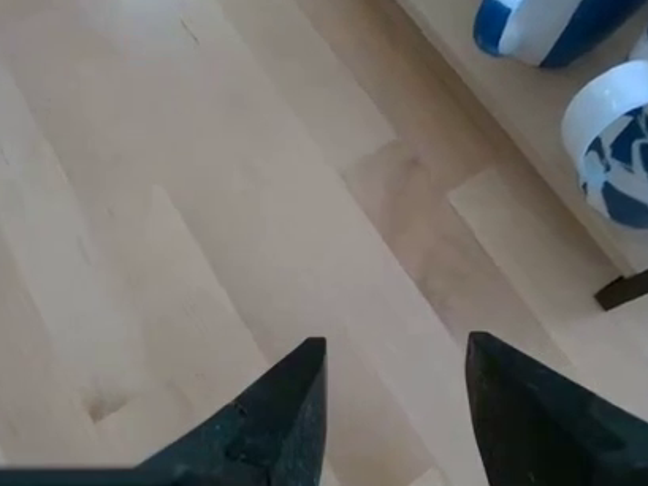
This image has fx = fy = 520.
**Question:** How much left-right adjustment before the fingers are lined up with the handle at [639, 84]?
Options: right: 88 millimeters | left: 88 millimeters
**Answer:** right: 88 millimeters

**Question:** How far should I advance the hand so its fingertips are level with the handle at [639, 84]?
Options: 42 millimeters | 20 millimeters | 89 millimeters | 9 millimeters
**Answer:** 89 millimeters

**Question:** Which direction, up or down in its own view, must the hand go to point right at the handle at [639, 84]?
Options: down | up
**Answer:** up

